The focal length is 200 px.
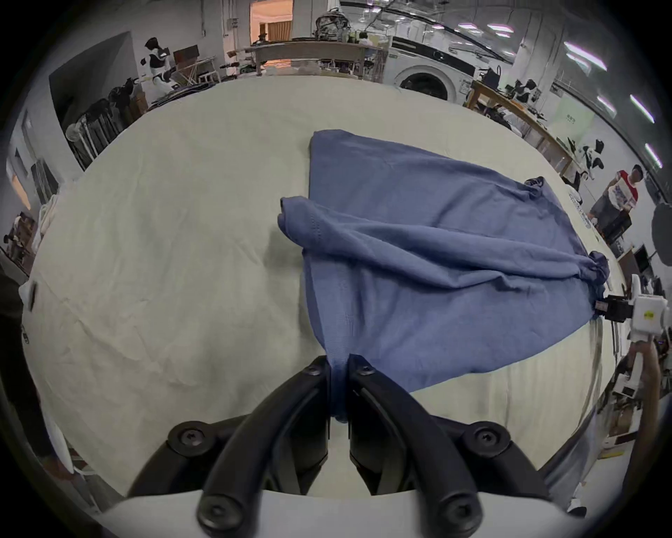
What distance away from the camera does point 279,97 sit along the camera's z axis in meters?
0.340

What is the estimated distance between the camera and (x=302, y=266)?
6.23 inches

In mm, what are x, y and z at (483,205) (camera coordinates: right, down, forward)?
(213, -93, 228)

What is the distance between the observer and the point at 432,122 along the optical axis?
0.354 metres

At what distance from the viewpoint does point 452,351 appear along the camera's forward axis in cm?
15.7

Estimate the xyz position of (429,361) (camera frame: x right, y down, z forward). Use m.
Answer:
(0.082, 0.081, 0.151)

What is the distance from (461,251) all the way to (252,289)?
0.618 ft

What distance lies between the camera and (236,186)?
186 millimetres

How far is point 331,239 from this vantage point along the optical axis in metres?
0.148

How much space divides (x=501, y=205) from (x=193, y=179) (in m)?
0.434

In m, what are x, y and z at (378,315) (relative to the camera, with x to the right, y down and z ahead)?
(0.033, 0.036, 0.153)

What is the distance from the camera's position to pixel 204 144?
8.91 inches

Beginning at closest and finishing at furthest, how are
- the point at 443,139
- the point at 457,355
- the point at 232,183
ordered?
1. the point at 457,355
2. the point at 232,183
3. the point at 443,139

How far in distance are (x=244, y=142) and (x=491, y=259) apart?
1.147ft

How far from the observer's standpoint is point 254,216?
17.0 centimetres

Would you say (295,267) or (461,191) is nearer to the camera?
(295,267)

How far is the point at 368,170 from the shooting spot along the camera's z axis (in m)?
0.215

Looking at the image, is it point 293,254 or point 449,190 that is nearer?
point 293,254

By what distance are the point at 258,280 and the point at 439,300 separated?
0.159 meters

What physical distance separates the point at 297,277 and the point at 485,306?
7.60 inches

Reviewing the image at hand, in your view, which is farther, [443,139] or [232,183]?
[443,139]

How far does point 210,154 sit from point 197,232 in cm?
14.4

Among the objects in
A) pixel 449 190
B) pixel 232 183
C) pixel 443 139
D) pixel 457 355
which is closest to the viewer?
pixel 457 355
